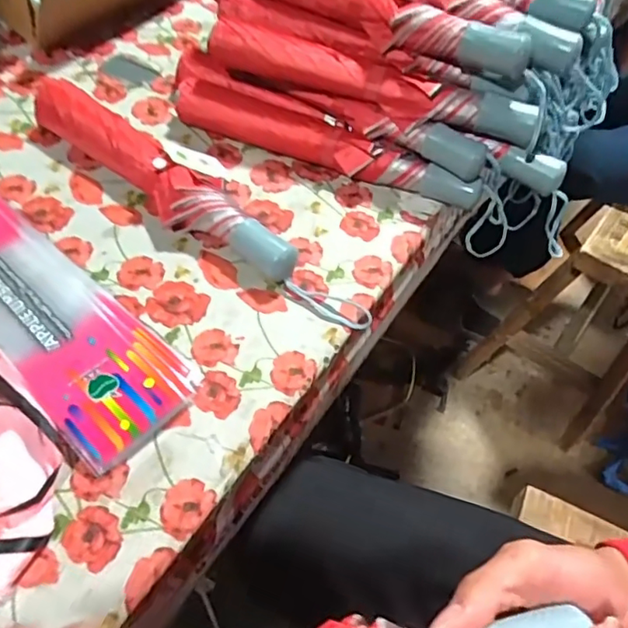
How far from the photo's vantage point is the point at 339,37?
1.886ft

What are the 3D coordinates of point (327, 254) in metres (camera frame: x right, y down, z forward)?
(0.013, -0.057, 0.546)

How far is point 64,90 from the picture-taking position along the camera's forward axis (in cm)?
59.1

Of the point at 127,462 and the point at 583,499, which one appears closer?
the point at 127,462

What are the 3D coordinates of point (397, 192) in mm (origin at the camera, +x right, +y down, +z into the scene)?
(88, -129, 599)

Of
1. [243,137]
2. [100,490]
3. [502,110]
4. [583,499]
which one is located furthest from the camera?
[583,499]

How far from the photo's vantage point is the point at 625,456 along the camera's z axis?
1236 mm

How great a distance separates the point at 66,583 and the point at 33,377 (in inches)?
5.97

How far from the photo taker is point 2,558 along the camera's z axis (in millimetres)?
361

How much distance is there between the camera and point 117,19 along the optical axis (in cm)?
73.9

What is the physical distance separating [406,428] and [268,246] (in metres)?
0.847

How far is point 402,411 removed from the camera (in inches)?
50.07

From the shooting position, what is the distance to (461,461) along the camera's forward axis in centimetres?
121.9

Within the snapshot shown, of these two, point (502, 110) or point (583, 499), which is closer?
point (502, 110)

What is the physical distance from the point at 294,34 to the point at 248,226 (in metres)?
0.222

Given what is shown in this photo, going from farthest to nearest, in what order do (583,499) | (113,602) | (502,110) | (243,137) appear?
(583,499) → (243,137) → (502,110) → (113,602)

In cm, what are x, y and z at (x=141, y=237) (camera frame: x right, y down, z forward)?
(-16.5, -7.4, 54.4)

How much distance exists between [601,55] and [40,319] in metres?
0.667

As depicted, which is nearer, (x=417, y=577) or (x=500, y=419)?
(x=417, y=577)

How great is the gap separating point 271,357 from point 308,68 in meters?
0.294

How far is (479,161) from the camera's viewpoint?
545 millimetres

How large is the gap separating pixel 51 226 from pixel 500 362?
107.2cm

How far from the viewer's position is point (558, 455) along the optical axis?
1.227 m
